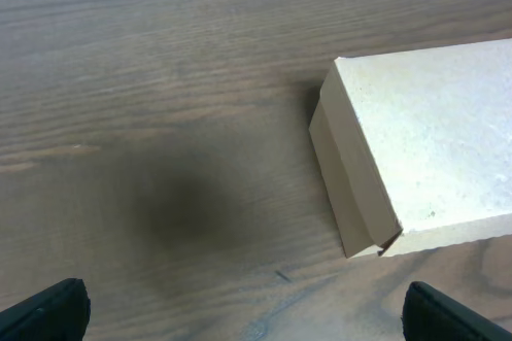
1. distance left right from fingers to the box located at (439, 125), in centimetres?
13.6 centimetres right
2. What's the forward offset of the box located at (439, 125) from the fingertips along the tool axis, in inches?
5.9 inches
